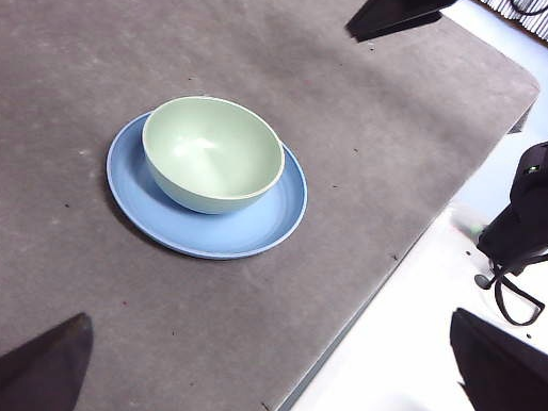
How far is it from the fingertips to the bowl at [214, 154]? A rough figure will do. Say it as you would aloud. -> Four hundred thirteen millimetres
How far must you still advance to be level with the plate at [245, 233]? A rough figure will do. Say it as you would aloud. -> Three hundred twenty-eight millimetres
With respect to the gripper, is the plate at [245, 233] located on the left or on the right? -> Left
